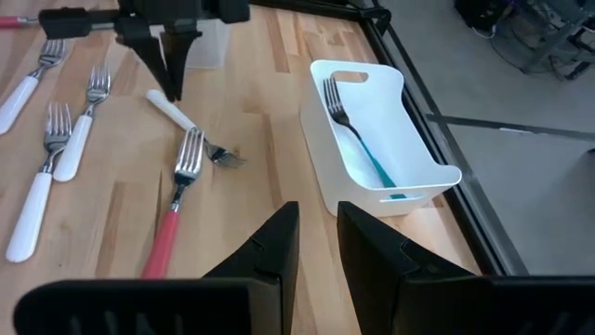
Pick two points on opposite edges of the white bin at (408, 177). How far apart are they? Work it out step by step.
Actual span ≈ 22.0 cm
Opposite edges: (316, 60), (407, 213)
Apparent span = √((407 − 316)² + (213 − 60)²) = 178 px
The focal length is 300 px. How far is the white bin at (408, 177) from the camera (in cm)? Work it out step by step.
Distance = focal length × actual span ÷ apparent span = 300 × 22.0 ÷ 178 = 37.1 cm
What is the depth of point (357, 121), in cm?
44.7
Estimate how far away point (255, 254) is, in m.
0.067
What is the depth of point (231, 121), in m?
0.396
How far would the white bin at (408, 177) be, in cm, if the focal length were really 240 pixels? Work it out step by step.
Distance = focal length × actual span ÷ apparent span = 240 × 22.0 ÷ 178 = 29.7 cm
